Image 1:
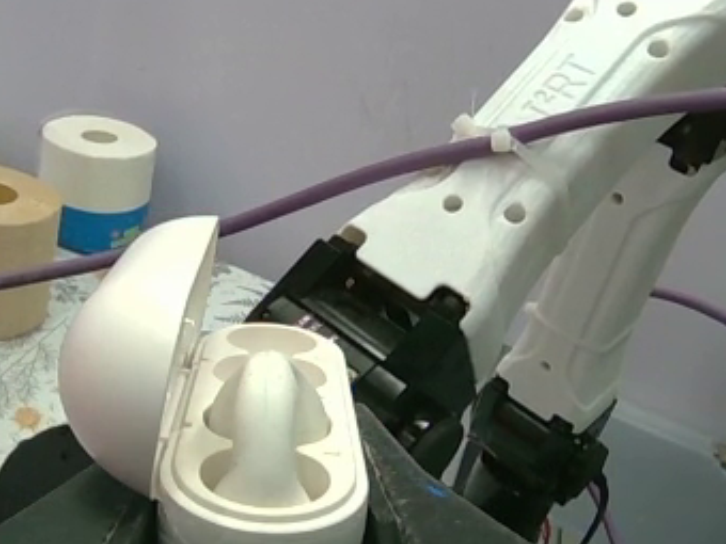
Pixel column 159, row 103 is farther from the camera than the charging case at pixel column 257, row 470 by 81 centimeters.
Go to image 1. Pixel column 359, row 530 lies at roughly 9 centimeters from the camera.
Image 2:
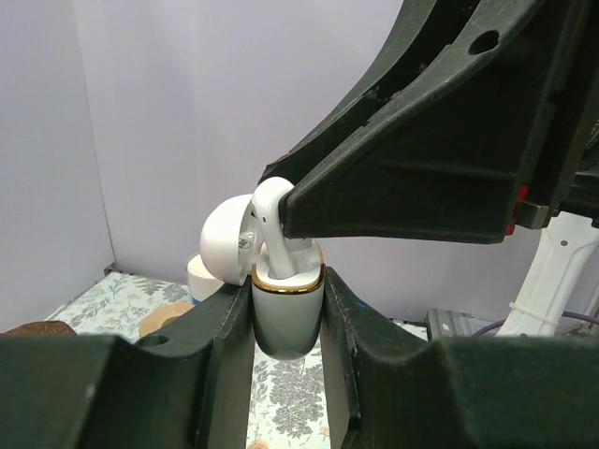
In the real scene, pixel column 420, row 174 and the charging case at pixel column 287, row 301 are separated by 6 centimeters, point to point.
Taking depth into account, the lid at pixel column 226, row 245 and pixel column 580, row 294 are 82 centimeters apart.
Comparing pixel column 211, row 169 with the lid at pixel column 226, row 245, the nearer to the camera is the lid at pixel column 226, row 245.
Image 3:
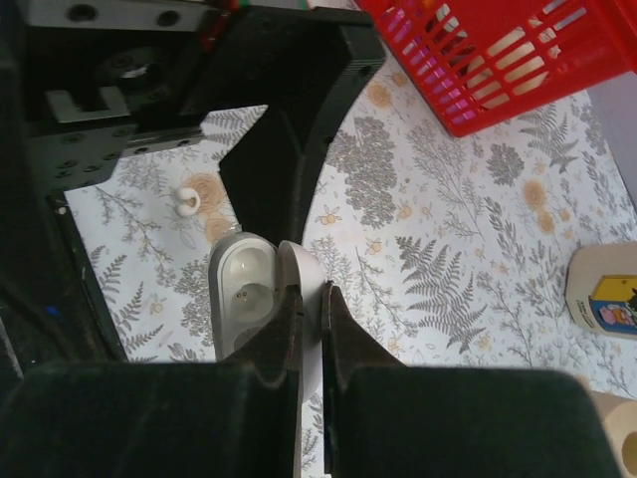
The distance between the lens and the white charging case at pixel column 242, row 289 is 15 centimeters.
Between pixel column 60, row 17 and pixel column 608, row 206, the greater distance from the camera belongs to pixel column 608, row 206.
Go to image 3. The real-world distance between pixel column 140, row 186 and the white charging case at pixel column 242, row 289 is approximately 27 centimeters.
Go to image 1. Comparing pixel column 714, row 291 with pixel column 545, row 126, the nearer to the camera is pixel column 545, row 126.
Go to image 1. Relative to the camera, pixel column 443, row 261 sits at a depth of 30 centimeters.
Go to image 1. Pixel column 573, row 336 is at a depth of 50 centimeters.
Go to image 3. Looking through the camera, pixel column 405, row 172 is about 46 centimeters away.
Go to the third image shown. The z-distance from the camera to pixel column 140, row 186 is 37 centimeters.
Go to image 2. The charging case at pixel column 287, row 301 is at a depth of 11 centimeters.
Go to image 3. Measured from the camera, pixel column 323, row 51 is 13 centimeters away.
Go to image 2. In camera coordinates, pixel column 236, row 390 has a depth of 9 centimeters.
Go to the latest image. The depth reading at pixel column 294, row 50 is 13 centimeters.
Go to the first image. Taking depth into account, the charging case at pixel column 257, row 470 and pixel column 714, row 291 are 81 centimeters apart.
